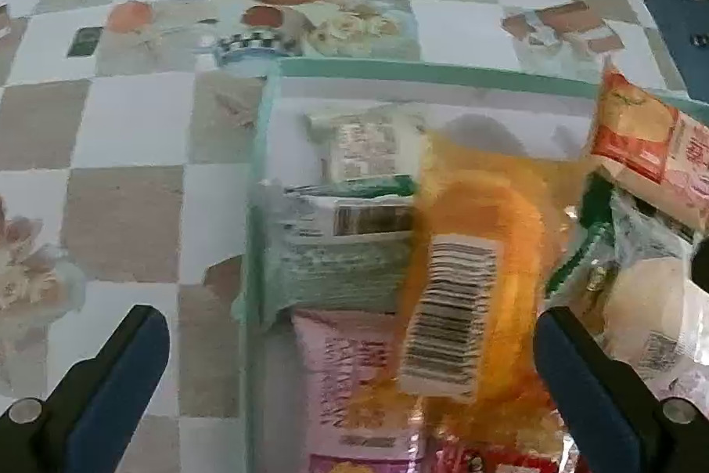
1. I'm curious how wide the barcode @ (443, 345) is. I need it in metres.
0.021 metres
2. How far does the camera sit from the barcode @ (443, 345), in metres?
0.135 metres
